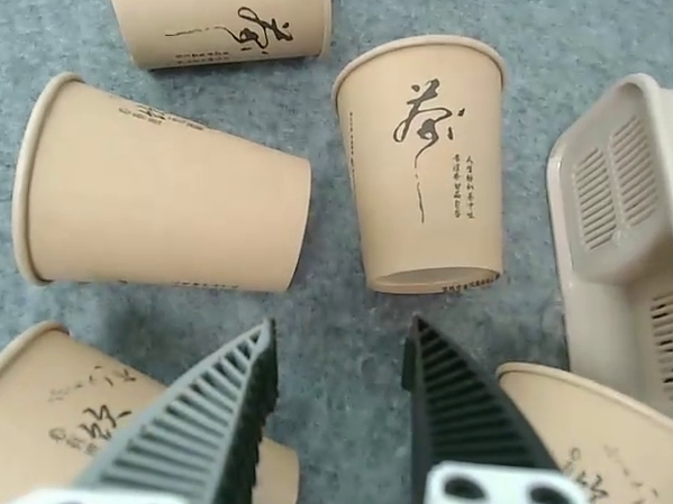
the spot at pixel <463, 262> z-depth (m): 0.17
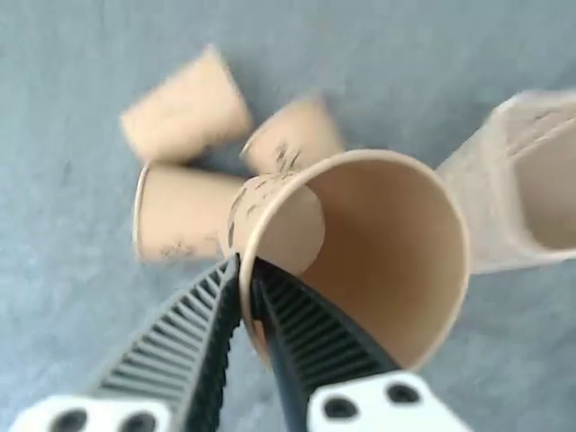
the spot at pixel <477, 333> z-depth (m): 0.31
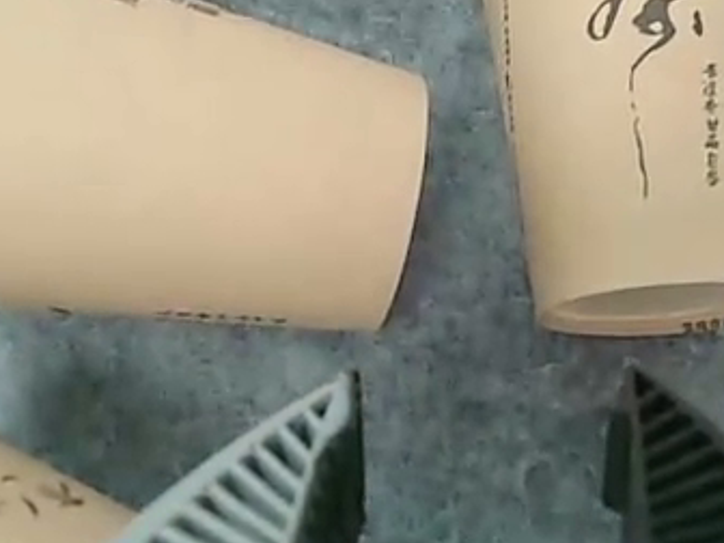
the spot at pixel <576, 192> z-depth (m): 0.18
